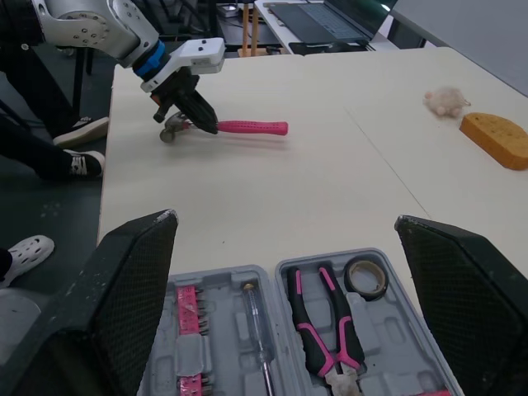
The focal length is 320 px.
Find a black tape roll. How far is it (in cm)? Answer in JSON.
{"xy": [356, 264], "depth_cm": 32.6}
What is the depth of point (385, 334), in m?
0.282
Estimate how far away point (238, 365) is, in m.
0.260
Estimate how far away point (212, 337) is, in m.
0.274
